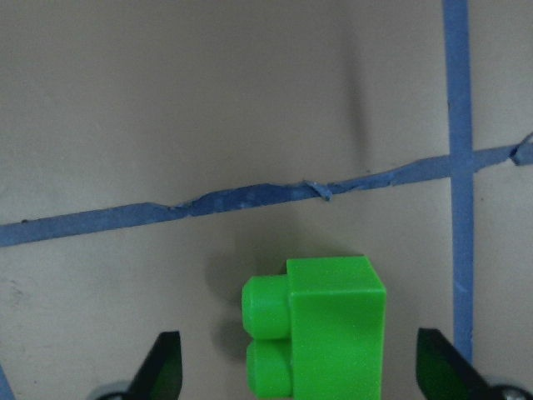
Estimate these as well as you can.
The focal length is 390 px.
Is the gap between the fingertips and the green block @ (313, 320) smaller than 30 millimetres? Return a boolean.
True

